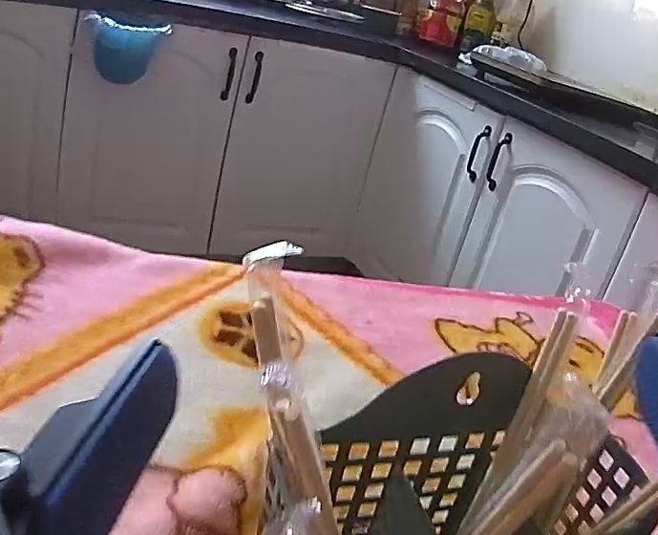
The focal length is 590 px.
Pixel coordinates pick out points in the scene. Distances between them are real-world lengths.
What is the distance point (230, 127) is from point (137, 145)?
0.766 ft

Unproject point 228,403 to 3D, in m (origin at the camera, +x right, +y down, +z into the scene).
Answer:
(-0.073, 0.099, 0.415)

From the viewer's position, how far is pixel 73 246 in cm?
52.6

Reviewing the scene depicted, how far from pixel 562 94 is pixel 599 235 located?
352mm

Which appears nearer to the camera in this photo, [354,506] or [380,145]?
[354,506]

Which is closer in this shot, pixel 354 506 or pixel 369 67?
pixel 354 506

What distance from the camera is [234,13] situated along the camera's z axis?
124.1cm

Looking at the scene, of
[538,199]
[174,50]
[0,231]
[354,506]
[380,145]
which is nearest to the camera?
[354,506]

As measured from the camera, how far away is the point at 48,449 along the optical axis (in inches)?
3.28

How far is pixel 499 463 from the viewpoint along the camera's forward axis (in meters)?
0.261

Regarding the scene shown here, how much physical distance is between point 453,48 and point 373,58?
38.4 cm

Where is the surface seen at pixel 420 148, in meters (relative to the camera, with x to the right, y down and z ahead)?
(0.223, -0.290, 1.409)

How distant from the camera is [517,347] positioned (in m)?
0.575

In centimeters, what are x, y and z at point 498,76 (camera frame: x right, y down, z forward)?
(38.5, -43.5, 126.2)

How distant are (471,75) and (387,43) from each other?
11.52 inches

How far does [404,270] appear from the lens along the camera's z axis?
1486 millimetres

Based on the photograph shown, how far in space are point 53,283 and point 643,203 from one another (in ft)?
2.784

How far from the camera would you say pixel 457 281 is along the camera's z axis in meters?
1.300

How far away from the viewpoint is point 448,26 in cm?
167.3

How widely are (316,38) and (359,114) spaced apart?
9.61 inches

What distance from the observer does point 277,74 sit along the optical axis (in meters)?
1.362

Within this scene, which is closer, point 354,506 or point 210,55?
point 354,506

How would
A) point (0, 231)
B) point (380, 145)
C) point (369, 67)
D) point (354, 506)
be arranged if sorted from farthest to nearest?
point (380, 145)
point (369, 67)
point (0, 231)
point (354, 506)
